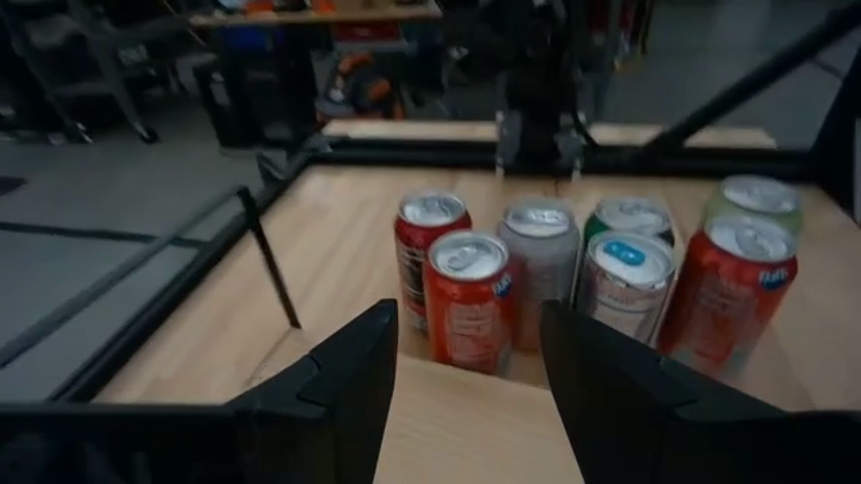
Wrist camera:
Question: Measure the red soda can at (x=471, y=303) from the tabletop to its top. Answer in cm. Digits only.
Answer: 12.5

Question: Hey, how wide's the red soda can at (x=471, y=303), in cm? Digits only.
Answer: 6.2

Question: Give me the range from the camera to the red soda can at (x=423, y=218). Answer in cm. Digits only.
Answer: 34.7

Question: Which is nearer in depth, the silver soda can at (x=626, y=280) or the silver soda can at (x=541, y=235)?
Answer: silver soda can at (x=626, y=280)

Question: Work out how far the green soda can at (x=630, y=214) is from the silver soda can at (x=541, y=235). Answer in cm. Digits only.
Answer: 7.0

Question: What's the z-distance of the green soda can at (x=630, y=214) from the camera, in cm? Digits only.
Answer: 32.5

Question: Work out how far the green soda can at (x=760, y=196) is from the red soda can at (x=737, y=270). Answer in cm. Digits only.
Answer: 9.8

